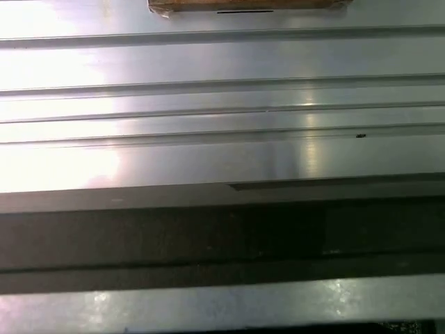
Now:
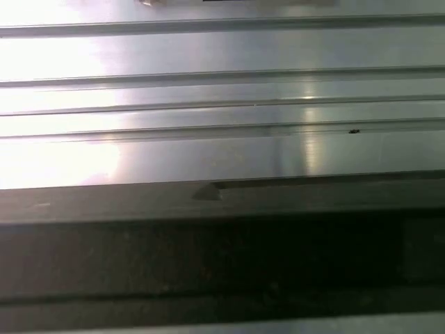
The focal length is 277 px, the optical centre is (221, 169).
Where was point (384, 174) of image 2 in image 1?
[390, 176]
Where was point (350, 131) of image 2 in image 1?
[357, 136]
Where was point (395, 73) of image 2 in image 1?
[399, 80]
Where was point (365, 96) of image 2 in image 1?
[370, 102]
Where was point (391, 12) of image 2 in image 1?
[395, 23]
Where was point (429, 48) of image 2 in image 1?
[430, 57]
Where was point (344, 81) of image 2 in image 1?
[351, 88]
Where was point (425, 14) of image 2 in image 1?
[426, 26]
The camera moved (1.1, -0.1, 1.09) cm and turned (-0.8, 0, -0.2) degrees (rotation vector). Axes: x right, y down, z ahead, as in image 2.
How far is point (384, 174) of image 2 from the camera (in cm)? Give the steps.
Match in image 1: (390, 176)
Lens distortion: small
Without the rotation = (390, 176) rotated by (0.8, 0, 0.2) degrees = (390, 173)
Disparity in x = 390 - 384 = 6 px, too small to triangulate
Depth ~ 22.1 cm
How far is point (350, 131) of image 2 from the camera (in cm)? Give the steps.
Match in image 1: (357, 136)
Lens distortion: small
Without the rotation = (357, 136) rotated by (0.8, 0, 0.2) degrees = (357, 133)
Disparity in x = 357 - 350 = 7 px, too small to triangulate
Depth ~ 22.0 cm
